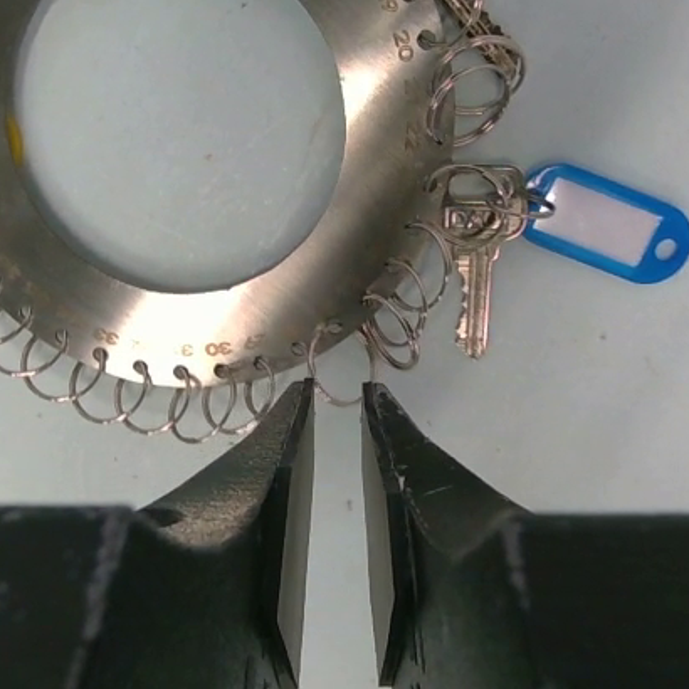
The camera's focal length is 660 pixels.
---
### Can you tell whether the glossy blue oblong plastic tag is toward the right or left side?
right

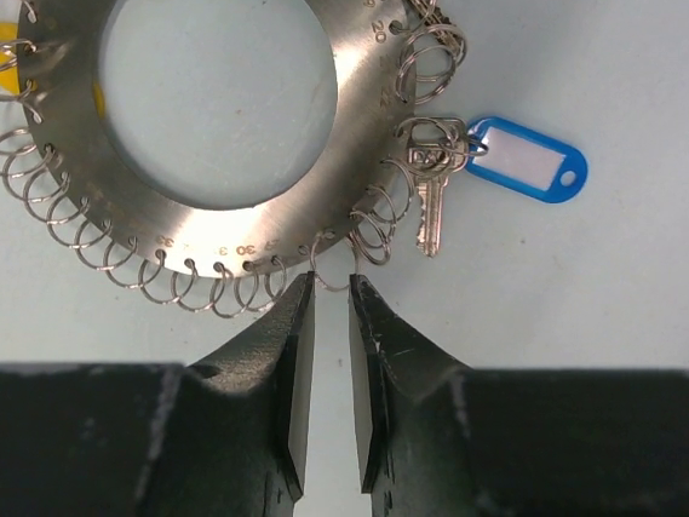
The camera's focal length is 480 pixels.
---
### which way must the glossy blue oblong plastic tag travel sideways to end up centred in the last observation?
left

